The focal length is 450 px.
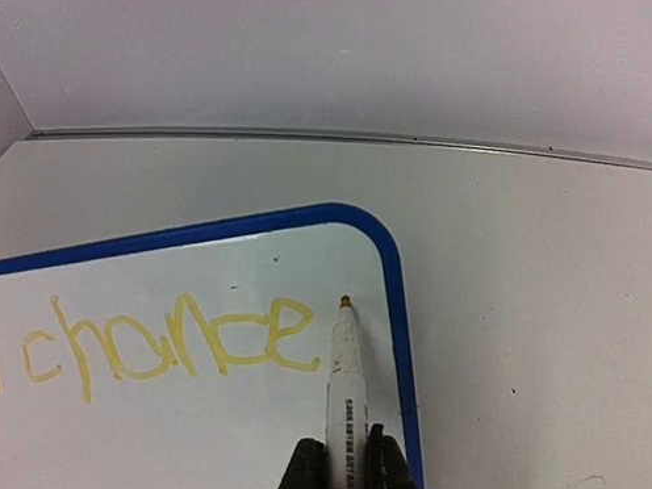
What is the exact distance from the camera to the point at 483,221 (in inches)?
14.63

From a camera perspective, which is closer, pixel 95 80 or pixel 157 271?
pixel 157 271

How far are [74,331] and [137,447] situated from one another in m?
0.053

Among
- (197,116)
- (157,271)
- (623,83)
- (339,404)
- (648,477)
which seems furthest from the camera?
(197,116)

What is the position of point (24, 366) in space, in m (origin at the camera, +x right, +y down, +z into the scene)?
(-0.126, 0.051, 0.156)

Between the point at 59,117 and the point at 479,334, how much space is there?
2.412 feet

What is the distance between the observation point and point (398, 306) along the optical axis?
13.6 cm

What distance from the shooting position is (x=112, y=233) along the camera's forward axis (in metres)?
0.450

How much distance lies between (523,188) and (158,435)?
360 mm

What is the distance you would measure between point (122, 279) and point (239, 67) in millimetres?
417

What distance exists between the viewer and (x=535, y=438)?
24.7cm

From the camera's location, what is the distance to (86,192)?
512 millimetres

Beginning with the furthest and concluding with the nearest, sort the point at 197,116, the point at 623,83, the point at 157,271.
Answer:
the point at 197,116 > the point at 623,83 > the point at 157,271

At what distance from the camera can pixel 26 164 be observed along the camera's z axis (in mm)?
601

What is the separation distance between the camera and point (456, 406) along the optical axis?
0.894ft

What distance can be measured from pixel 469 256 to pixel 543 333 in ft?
0.287

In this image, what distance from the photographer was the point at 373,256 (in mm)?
133

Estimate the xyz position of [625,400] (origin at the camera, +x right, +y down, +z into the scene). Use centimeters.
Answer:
(19.9, 10.7, 24.6)

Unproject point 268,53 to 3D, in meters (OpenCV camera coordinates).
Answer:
(-0.065, -0.211, 0.470)

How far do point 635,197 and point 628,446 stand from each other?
238 mm

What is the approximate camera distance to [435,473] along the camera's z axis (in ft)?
0.810

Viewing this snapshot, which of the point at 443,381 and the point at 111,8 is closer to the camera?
the point at 443,381

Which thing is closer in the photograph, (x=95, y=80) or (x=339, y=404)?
(x=339, y=404)
